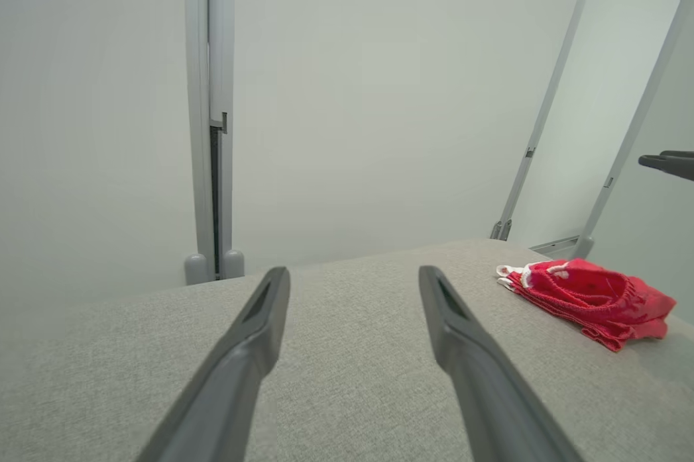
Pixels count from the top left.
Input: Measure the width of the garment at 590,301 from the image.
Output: Close to 7.0 cm.
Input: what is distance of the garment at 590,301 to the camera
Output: About 35.5 cm from the camera.
